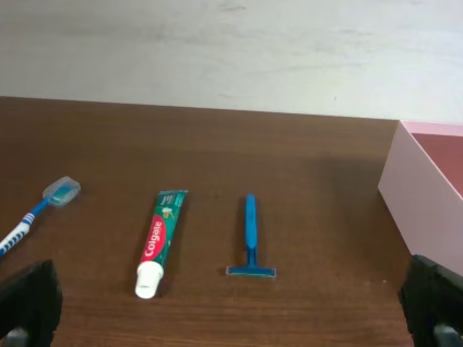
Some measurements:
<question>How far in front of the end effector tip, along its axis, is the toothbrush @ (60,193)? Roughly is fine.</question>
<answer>249 mm</answer>
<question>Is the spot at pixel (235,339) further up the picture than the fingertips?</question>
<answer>no</answer>
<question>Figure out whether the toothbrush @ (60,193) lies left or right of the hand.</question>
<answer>left</answer>
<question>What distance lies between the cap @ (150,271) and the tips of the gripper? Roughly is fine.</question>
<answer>210 mm</answer>
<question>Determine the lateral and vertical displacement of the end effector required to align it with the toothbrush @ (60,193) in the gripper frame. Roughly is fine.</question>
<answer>left: 187 mm, down: 135 mm</answer>
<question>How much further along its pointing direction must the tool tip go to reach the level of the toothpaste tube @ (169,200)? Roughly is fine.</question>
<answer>244 mm</answer>
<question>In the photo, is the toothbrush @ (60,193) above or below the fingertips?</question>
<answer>above</answer>
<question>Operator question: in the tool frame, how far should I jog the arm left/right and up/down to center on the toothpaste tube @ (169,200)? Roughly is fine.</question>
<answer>left: 69 mm, down: 139 mm</answer>
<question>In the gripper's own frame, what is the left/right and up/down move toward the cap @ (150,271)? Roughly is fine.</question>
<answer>left: 68 mm, down: 139 mm</answer>
